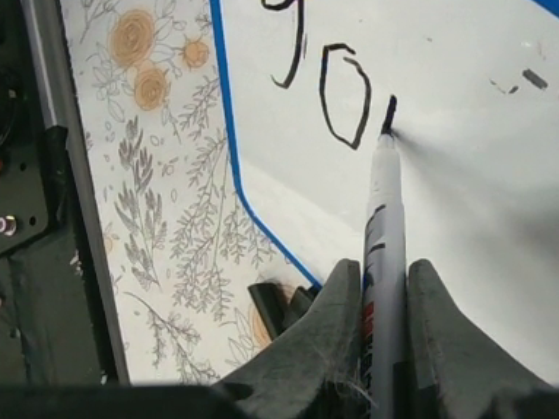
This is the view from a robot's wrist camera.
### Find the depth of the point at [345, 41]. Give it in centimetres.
18.0

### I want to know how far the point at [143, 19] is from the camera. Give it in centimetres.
43.1

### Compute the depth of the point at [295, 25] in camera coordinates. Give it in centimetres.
19.8

